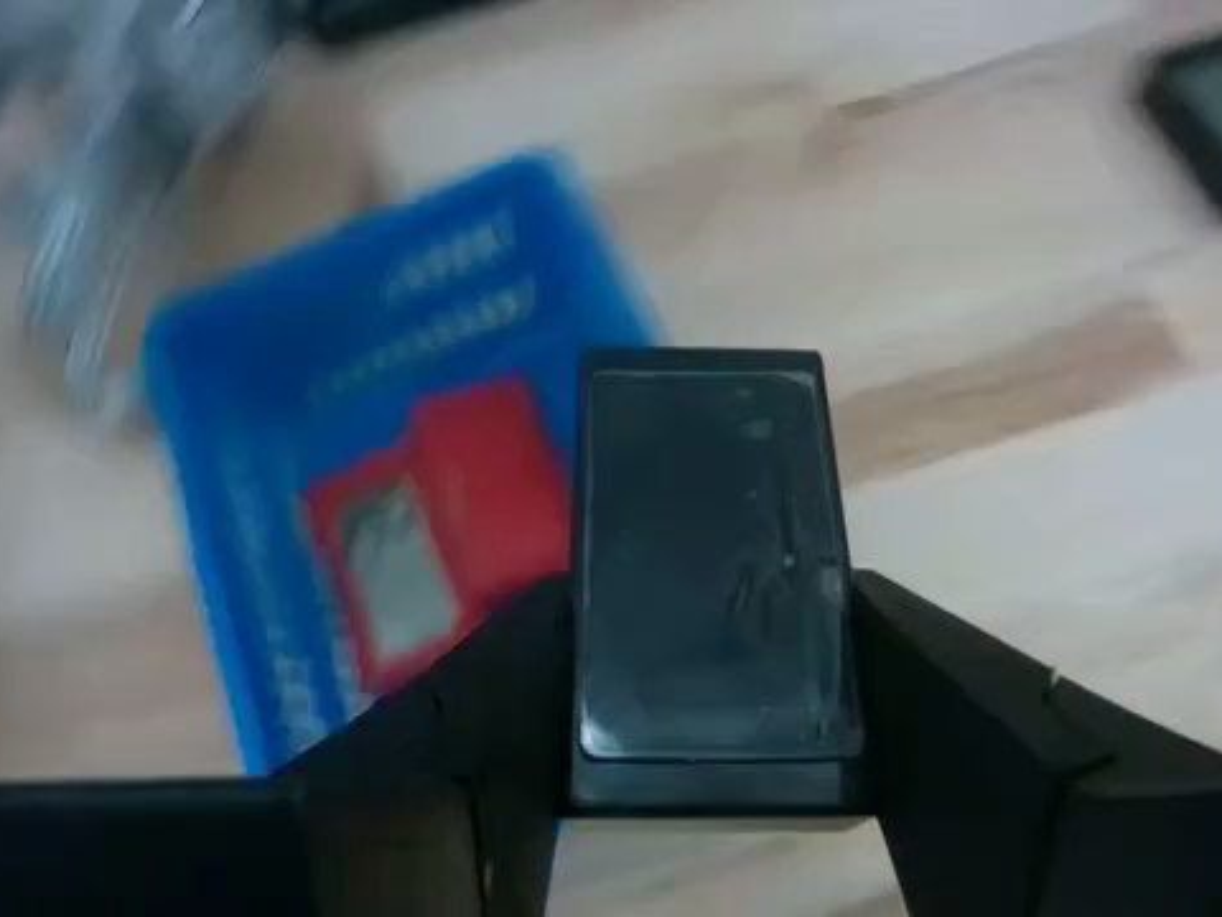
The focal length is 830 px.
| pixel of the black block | (709, 561) |
